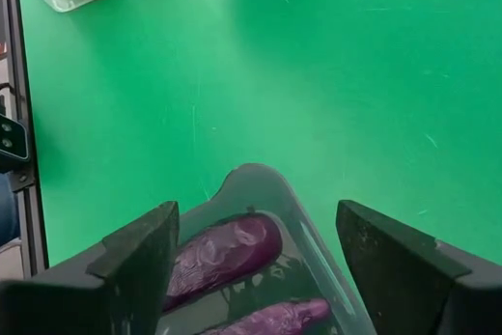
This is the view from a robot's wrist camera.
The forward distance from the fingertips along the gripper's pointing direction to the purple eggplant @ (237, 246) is 3.7 in.
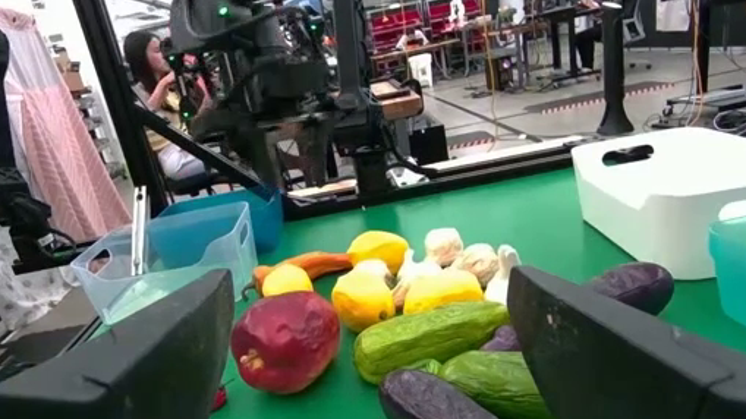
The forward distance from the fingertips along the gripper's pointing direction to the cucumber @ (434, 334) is 8.1 in.
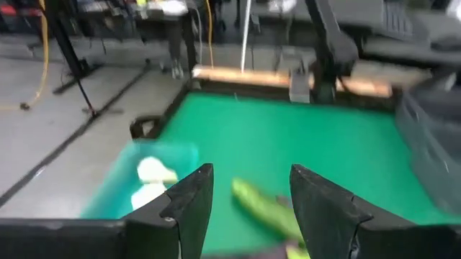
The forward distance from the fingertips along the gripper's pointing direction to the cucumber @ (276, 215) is 6.6 in.
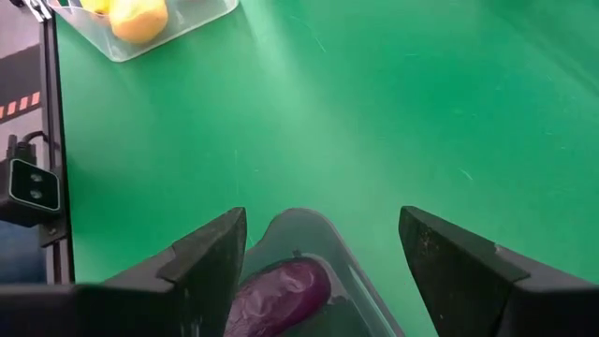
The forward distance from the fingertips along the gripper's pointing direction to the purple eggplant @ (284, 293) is 2.8 in.
